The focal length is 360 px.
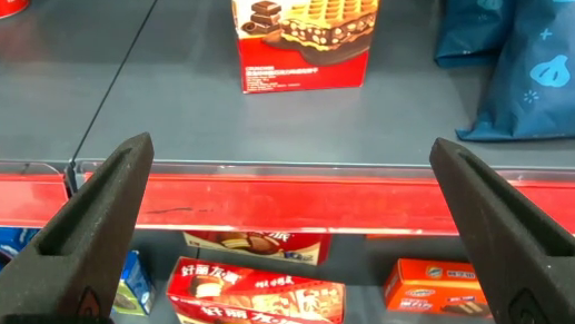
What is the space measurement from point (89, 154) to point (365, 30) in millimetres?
216

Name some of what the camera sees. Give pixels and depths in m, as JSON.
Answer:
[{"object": "wafer box", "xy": [304, 19], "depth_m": 0.253}]

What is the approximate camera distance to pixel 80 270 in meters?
0.071

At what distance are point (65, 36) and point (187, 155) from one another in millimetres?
225

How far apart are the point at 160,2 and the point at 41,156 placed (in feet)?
0.787

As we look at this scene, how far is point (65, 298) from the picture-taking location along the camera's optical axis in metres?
0.065

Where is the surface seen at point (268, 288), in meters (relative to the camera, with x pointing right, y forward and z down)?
(-0.027, 0.503, 0.176)

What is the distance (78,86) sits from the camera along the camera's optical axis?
0.297 m

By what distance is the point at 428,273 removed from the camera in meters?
0.542

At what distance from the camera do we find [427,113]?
0.926 feet

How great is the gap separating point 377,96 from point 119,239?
24.6cm

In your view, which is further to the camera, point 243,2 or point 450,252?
point 450,252

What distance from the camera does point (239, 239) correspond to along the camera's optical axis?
61.2 cm

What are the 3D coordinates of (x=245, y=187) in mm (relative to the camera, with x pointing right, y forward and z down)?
(-28, 239, 17)

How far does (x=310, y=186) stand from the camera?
24.0cm

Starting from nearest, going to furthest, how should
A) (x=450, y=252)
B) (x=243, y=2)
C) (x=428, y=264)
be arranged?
(x=243, y=2)
(x=428, y=264)
(x=450, y=252)

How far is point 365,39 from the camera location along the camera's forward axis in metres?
0.271

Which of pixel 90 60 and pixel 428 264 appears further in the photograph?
pixel 428 264
